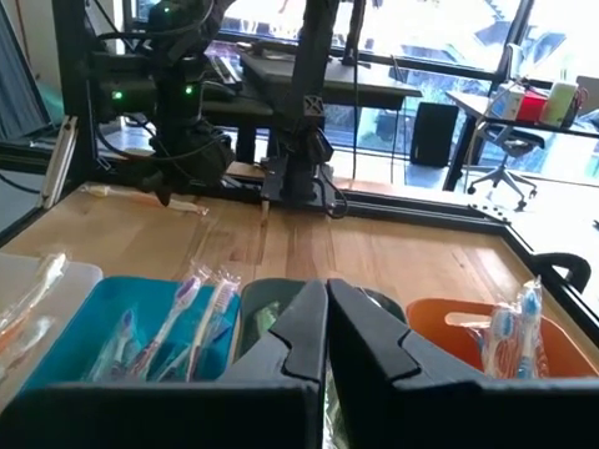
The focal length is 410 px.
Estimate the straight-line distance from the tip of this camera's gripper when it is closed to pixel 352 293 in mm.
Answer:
16

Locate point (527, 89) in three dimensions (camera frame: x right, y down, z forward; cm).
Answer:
(129.8, -77.3, 229.1)

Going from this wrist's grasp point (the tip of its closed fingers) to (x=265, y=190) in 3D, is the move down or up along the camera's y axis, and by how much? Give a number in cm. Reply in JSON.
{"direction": "up", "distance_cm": 7.7}

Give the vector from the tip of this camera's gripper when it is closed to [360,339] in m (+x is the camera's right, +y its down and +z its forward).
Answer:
(0.002, 0.002, -0.038)

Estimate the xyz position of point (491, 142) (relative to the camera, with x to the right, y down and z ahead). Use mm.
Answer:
(1656, -708, 3484)

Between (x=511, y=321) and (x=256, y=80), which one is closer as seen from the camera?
(x=511, y=321)

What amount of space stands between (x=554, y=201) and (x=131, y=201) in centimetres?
380.6

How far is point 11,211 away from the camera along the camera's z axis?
7.025 ft

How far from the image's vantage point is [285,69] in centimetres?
112.7

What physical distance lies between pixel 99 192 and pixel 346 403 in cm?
64.3

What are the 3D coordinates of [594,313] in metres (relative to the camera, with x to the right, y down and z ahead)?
(0.375, 0.114, 0.512)

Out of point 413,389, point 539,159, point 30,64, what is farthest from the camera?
point 539,159

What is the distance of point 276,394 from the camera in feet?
0.112

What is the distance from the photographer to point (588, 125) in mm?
2328

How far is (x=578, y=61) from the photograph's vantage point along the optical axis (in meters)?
3.359

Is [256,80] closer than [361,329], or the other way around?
[361,329]

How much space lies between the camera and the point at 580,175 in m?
3.755

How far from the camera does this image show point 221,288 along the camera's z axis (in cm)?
35.6

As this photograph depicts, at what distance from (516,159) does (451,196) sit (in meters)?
3.395

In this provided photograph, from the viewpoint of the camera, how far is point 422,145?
3.463 metres

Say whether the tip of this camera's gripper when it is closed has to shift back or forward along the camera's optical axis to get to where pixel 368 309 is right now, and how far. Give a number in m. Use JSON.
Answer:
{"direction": "back", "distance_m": 0.026}

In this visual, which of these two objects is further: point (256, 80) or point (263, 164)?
point (256, 80)

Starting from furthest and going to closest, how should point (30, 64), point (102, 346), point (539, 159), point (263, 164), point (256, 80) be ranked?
point (539, 159) → point (30, 64) → point (256, 80) → point (263, 164) → point (102, 346)

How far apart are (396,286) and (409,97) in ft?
2.599

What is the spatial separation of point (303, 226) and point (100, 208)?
31.0 cm

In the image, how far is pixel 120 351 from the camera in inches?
12.42

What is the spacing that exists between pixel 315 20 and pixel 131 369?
0.498m
